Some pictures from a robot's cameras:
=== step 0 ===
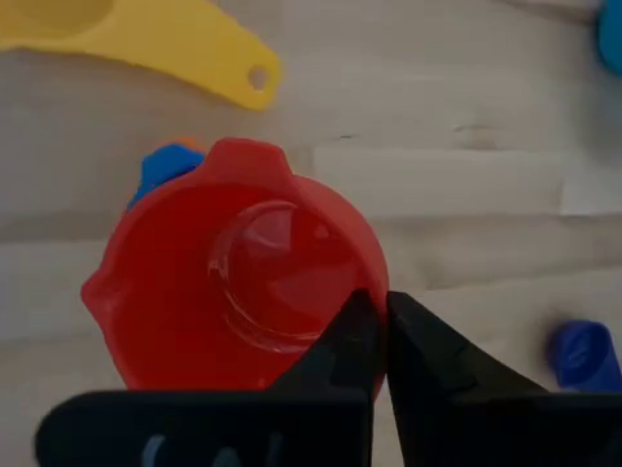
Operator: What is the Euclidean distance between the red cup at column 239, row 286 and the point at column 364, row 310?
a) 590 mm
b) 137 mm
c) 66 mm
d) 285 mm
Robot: c)
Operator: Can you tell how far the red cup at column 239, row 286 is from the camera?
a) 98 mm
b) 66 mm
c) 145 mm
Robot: c)
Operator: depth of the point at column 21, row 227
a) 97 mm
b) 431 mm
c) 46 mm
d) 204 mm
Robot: d)
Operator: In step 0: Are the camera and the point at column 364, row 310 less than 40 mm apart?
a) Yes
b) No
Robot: b)
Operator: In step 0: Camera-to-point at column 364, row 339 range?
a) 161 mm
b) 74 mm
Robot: b)
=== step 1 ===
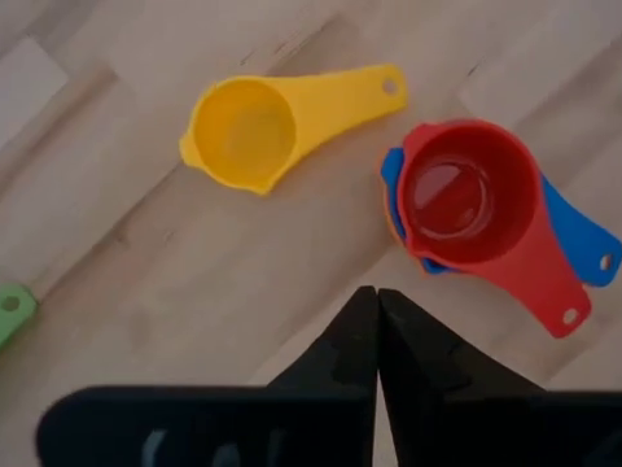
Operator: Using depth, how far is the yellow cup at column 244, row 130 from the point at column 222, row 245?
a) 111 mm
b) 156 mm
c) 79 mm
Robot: c)
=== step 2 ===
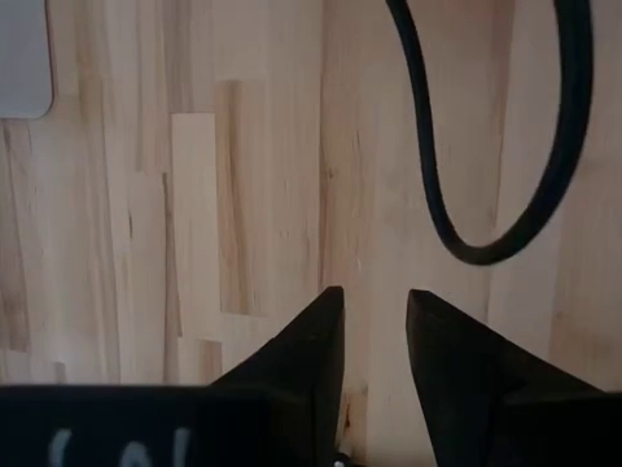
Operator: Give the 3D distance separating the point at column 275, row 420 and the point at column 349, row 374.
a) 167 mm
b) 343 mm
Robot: b)
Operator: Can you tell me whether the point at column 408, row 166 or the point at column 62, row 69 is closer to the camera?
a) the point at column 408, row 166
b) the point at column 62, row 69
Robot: a)
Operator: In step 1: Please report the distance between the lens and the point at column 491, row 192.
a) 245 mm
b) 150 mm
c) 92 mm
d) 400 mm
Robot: a)
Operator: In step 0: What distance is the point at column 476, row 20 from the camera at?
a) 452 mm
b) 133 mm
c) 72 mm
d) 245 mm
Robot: d)
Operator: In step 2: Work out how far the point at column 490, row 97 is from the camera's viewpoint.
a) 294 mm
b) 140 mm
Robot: a)
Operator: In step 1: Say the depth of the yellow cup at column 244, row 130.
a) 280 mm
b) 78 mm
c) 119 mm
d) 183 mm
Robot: a)
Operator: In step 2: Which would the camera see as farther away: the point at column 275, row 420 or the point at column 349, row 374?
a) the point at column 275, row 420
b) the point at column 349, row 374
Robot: b)
